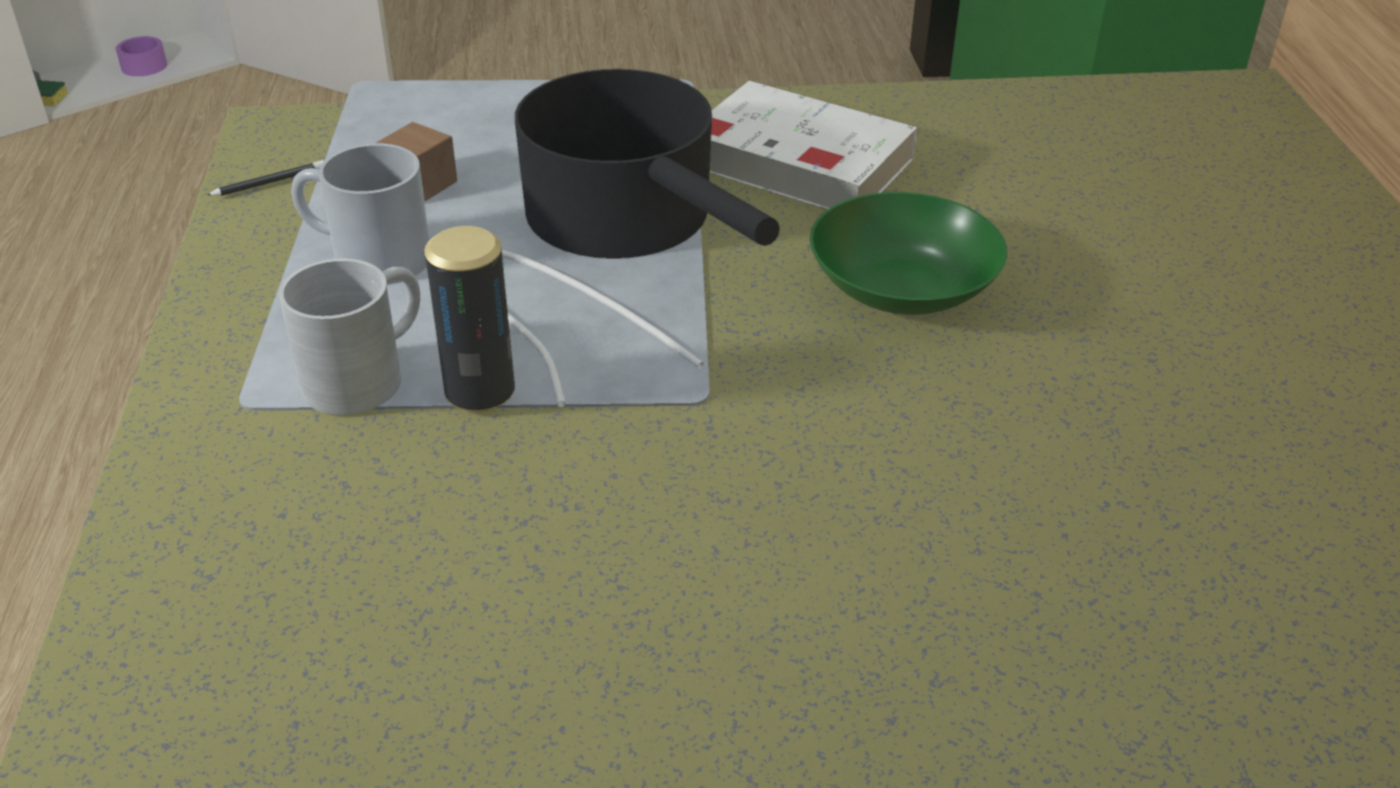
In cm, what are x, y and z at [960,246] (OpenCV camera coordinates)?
(22.2, -12.6, 118.1)

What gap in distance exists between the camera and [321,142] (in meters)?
1.35

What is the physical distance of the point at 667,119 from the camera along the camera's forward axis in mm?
1271

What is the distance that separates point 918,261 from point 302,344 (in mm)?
516

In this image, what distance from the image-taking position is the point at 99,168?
8.798ft

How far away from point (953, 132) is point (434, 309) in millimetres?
621

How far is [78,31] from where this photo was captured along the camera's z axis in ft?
9.72

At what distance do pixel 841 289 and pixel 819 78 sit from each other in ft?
6.51

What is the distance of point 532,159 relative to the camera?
116.1cm

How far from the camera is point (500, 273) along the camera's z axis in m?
0.97

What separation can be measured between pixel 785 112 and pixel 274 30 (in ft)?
6.36

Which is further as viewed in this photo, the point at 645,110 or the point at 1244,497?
the point at 645,110

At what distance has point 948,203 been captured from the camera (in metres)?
1.19

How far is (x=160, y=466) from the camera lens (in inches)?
38.78

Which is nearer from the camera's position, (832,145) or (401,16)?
(832,145)

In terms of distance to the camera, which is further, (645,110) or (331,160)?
(645,110)

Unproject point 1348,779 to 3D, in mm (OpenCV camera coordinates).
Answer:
(369, 219, 790)
